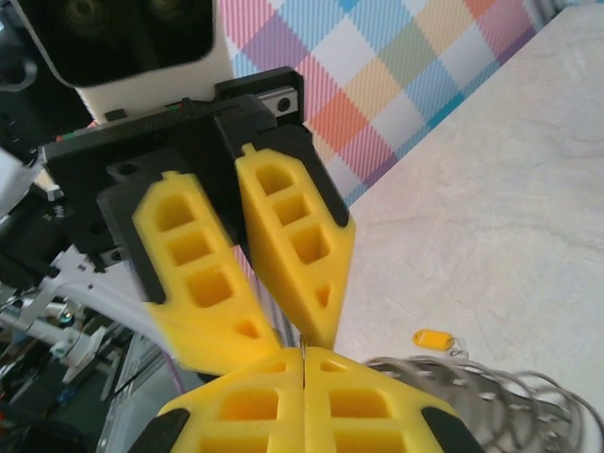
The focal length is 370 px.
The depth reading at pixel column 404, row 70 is 70.1 cm.
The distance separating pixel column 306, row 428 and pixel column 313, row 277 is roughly 4.9 cm.
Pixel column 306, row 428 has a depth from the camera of 5.8 cm.
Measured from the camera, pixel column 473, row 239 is 46.5 cm away.
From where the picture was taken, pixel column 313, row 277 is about 10.4 cm away.
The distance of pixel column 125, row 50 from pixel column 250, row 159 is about 4.6 cm.
